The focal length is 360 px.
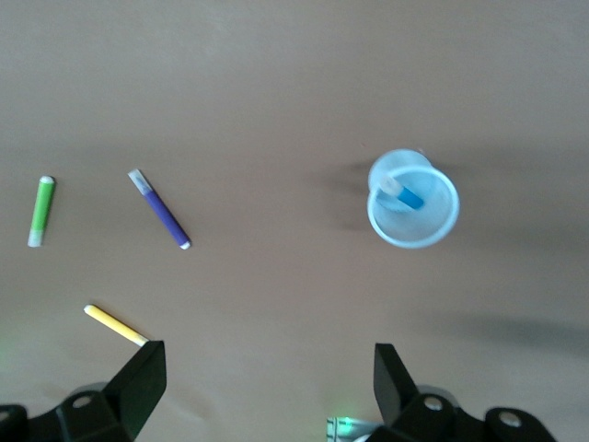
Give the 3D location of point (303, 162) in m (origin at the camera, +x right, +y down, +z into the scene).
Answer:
(0.009, -0.078, 0.463)

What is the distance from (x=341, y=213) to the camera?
1.583 feet

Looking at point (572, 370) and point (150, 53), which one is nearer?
point (150, 53)

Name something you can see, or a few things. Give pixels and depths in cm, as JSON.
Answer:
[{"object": "blue cup", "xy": [419, 232], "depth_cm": 40.3}]

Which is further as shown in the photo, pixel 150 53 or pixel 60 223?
pixel 60 223

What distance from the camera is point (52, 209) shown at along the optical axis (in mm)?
555

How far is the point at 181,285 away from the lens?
22.54 inches

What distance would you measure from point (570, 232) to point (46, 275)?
800 millimetres

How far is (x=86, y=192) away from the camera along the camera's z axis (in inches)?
20.98

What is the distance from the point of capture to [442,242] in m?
0.48

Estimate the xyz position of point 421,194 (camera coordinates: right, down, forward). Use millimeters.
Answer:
(158, -35, 451)

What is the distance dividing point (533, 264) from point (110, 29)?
2.031 ft

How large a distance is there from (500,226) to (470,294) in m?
0.11

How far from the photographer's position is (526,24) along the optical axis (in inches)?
14.51

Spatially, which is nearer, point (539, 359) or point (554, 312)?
point (554, 312)

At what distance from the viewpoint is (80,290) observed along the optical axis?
2.007 feet

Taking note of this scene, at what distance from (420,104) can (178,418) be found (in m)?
0.71

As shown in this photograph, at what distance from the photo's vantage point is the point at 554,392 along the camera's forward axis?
54.2 centimetres
